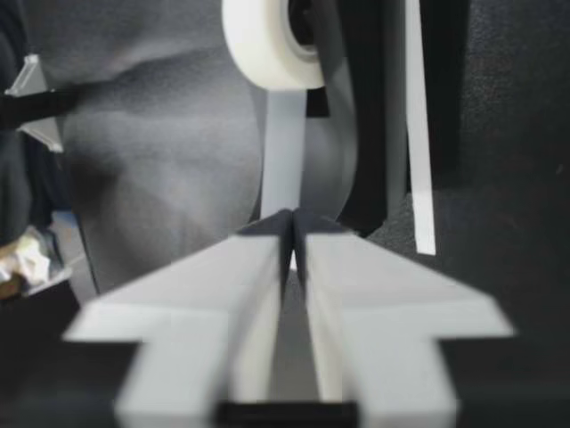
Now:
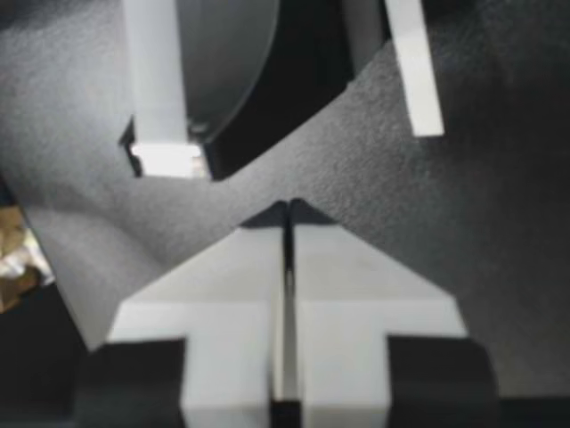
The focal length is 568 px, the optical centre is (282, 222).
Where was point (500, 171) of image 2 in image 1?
[467, 284]
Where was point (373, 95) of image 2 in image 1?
[393, 222]
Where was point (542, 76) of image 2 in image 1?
[496, 236]
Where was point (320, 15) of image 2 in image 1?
[373, 186]
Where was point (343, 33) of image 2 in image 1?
[384, 195]
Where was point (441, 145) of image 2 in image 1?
[432, 261]
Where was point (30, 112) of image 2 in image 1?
[117, 168]
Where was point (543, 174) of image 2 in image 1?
[492, 291]
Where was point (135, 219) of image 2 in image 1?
hidden
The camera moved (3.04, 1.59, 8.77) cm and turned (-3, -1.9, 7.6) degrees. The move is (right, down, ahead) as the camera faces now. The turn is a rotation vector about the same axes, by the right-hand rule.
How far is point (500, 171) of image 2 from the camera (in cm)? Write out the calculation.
Same point in image 1: (467, 284)
Lens distortion: small
Corrected for the turn = (467, 284) rotated by (3, 1.9, -7.6) degrees = (492, 228)
Disparity in y = 228 − 171 = 57 px
Pixels from centre = 228 − 222 = 6 px
Depth = (focal length × move down − pixels from centre × move ahead) ÷ disparity = (568 × 1.59 − 6 × 8.77) ÷ 57 = (903.12 − 52.62) ÷ 57 = 850.5 ÷ 57 = 14.9 cm
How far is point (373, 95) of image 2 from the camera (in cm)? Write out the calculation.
Same point in image 1: (393, 222)
Lens distortion: small
Corrected for the turn = (393, 222) rotated by (3, 1.9, -7.6) degrees = (410, 176)
Disparity in y = 176 − 95 = 81 px
Pixels from centre = 176 − 222 = -46 px
Depth = (focal length × move down − pixels from centre × move ahead) ÷ disparity = (568 × 1.59 − (-46) × 8.77) ÷ 81 = (903.12 − (-403.42)) ÷ 81 = 1306.54 ÷ 81 = 16.1 cm
